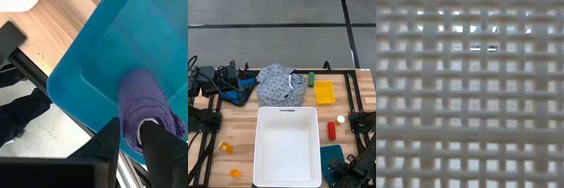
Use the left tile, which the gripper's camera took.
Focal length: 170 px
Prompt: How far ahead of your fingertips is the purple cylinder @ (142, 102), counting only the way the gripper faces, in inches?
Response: 0.4 inches

